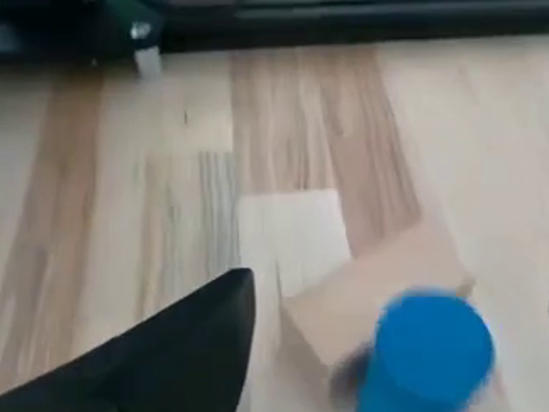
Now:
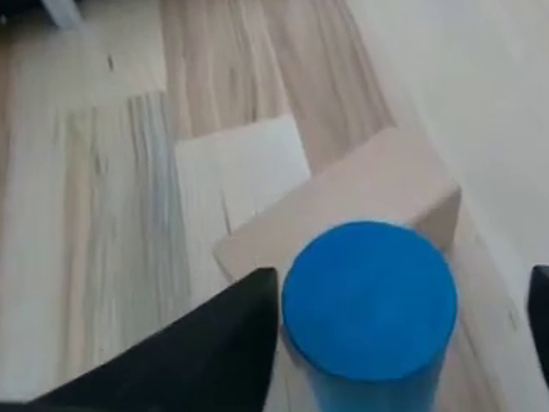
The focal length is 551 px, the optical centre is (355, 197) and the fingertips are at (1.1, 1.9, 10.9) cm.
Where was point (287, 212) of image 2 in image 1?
[333, 290]
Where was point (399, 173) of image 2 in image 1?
[429, 269]
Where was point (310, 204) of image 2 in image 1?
[352, 284]
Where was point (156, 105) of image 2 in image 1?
[223, 164]
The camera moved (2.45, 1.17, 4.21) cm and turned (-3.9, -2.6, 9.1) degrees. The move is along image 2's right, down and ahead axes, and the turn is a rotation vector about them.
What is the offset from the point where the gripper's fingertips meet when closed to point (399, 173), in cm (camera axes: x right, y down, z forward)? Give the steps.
Same point in image 1: (429, 269)
Lens distortion: small
Corrected for the turn = (429, 269) rotated by (3.9, 2.6, -9.1) degrees = (462, 217)
Parallax in x = 462 − 399 = 63 px
Pixels from centre = 462 − 355 = 107 px
Depth = (focal length × move right − pixels from centre × move ahead) ÷ parallax = (551 × 2.45 − 107 × 4.21) ÷ 63 = (1349.95 − 450.47) ÷ 63 = 899.48 ÷ 63 = 14.3 cm
Right of the camera = (x − centre x) × depth ÷ focal length = (399 − 355) × 14.3 ÷ 551 = 1.1 cm
Down from the camera = (y − centre y) × depth ÷ focal length = (173 − 197) × 14.3 ÷ 551 = -0.6 cm
Offset = (right, down, depth) − fingertips = (1.1, -0.6, 14.3) − (1.1, 1.9, 10.9) = (0.0, -2.5, 3.4) cm
Would the fingertips close on that exact spot? no
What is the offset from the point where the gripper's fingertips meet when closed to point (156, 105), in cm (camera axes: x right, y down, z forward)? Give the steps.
Same point in image 1: (223, 164)
Lens distortion: small
Corrected for the turn = (223, 164) rotated by (3.9, 2.6, -9.1) degrees = (242, 146)
Parallax in x = 242 − 156 = 86 px
Pixels from centre = 242 − 355 = -113 px
Depth = (focal length × move right − pixels from centre × move ahead) ÷ parallax = (551 × 2.45 − (-113) × 4.21) ÷ 86 = (1349.95 − (-475.73)) ÷ 86 = 1825.68 ÷ 86 = 21.2 cm
Right of the camera = (x − centre x) × depth ÷ focal length = (156 − 355) × 21.2 ÷ 551 = -7.7 cm
Down from the camera = (y − centre y) × depth ÷ focal length = (105 − 197) × 21.2 ÷ 551 = -3.5 cm
Offset = (right, down, depth) − fingertips = (-7.7, -3.5, 21.2) − (1.1, 1.9, 10.9) = (-8.8, -5.4, 10.3) cm
Would the fingertips close on that exact spot? no
